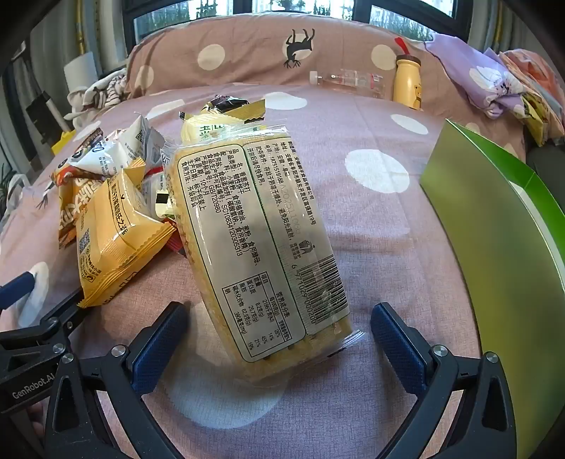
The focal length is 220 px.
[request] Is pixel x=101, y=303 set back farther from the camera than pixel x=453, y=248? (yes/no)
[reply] no
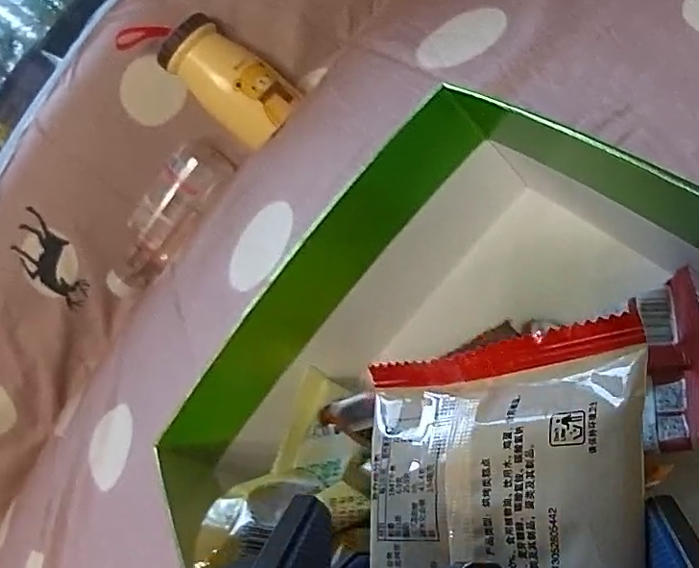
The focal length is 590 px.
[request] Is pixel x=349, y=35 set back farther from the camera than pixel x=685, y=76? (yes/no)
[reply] yes
